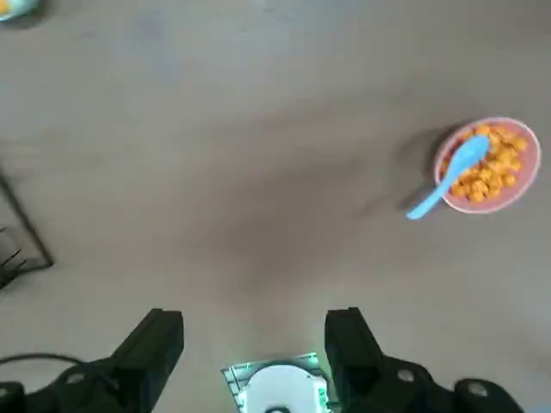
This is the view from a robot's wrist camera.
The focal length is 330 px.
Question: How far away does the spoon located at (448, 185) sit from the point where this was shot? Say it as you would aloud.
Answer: Four hundred sixty-five millimetres.

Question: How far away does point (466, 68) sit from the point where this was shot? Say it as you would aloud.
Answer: Four hundred forty-six millimetres.

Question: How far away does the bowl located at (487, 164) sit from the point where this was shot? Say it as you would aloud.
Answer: Four hundred sixty-two millimetres.

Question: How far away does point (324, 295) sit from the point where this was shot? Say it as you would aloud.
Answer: Six hundred seven millimetres.

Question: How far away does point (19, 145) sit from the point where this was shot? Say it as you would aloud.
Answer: Four hundred eighty-eight millimetres.

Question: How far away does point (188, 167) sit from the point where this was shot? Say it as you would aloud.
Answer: Five hundred three millimetres.

